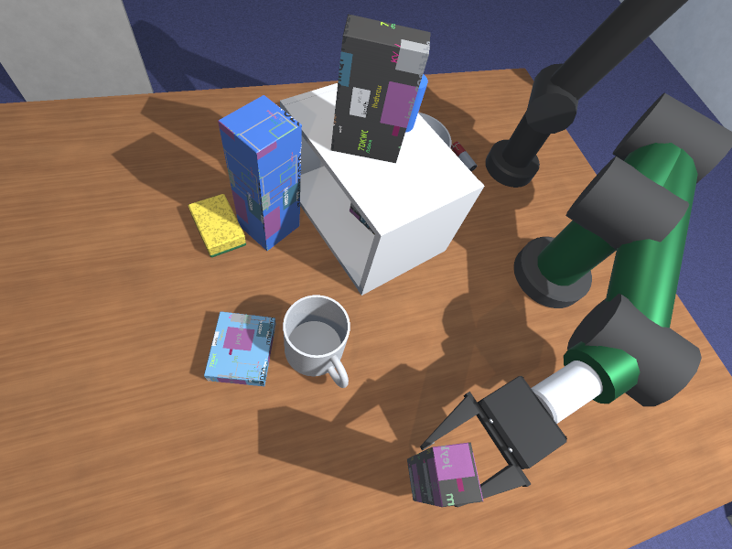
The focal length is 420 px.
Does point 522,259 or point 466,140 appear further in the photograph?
point 466,140

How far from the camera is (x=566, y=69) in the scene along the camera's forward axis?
2.081 ft

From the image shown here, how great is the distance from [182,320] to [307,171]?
328mm

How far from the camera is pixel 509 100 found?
94.3 cm

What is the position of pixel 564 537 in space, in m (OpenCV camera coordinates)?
(0.254, 0.337, 0.540)

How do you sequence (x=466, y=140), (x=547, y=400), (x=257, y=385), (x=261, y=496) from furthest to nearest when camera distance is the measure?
(x=466, y=140)
(x=257, y=385)
(x=261, y=496)
(x=547, y=400)

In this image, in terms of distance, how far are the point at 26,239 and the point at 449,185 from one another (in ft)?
2.032

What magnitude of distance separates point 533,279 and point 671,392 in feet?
0.832

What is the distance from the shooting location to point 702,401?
26.05 inches

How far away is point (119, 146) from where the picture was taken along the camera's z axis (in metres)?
0.724

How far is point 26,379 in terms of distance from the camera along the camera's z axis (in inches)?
20.99

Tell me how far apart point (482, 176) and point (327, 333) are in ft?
1.464

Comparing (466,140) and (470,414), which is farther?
(466,140)

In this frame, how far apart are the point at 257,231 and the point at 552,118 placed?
50.2cm

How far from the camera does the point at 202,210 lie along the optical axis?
654mm

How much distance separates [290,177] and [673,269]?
1.623 ft

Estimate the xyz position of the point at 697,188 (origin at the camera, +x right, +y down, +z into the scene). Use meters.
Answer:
(1.756, -0.458, 2.229)

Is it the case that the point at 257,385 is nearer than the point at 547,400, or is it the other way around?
the point at 547,400

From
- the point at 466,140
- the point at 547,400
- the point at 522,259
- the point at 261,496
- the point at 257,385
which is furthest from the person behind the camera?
the point at 466,140

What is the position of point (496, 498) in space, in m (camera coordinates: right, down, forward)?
(0.170, 0.292, 0.550)

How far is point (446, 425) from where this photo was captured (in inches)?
18.27

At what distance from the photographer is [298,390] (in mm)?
577

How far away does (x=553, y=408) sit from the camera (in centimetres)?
46.3
